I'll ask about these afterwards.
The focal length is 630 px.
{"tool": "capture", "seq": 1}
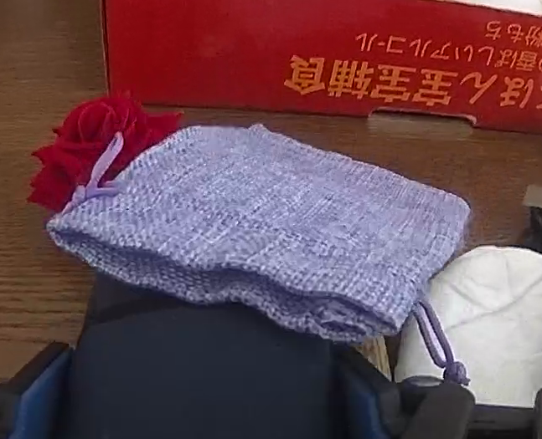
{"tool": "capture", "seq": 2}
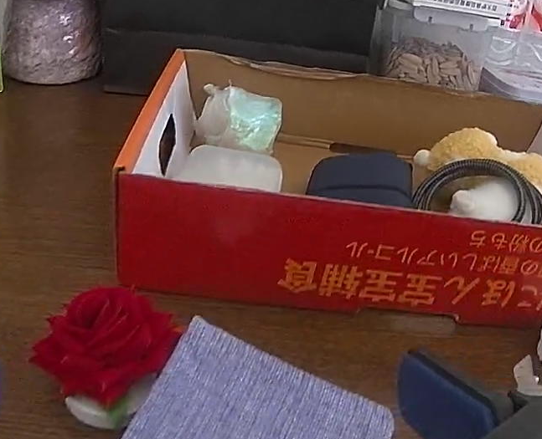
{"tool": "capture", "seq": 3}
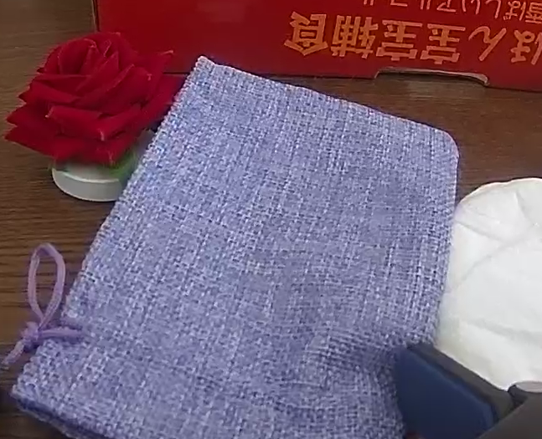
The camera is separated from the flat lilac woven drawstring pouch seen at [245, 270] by 7 inches.
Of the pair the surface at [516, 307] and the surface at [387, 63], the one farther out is the surface at [387, 63].
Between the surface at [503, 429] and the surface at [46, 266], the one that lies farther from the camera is the surface at [46, 266].
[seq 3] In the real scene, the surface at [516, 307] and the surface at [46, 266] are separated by 6 inches, point to point.
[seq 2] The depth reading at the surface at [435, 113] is 20 inches.
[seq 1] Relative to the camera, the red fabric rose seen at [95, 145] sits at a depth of 8 inches.
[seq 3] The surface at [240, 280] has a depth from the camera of 7 inches.
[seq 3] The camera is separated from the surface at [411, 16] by 11 inches.
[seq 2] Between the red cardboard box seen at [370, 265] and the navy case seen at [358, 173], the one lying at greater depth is the navy case.
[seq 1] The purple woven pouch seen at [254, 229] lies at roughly 6 inches from the camera.
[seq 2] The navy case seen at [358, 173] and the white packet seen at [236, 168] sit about 3 inches from each other.
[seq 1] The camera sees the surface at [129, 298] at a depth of 6 inches.
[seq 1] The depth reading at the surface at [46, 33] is 14 inches.
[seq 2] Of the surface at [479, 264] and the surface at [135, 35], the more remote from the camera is the surface at [135, 35].
